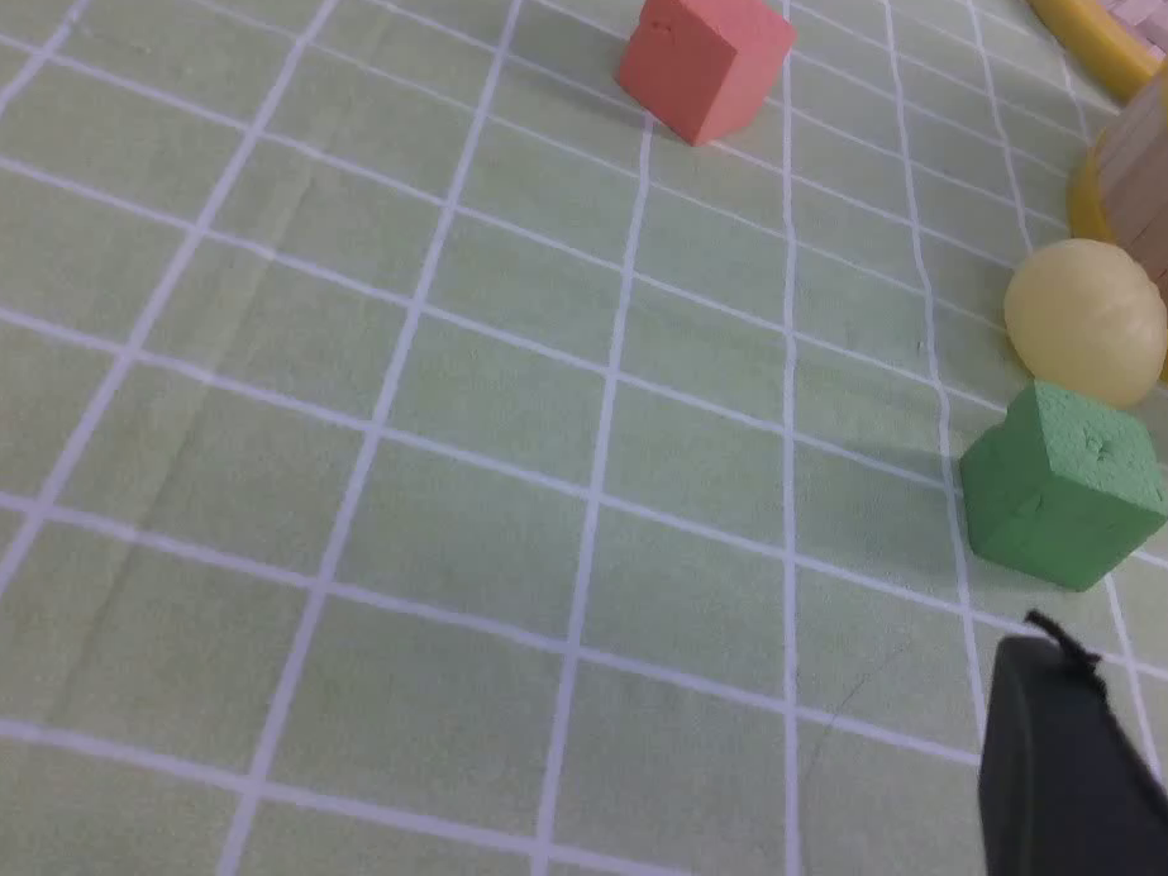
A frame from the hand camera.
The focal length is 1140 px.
Measure the width of the green cube from the image.
0.051 m
What distance is the green cube from the camera at?
0.271 m
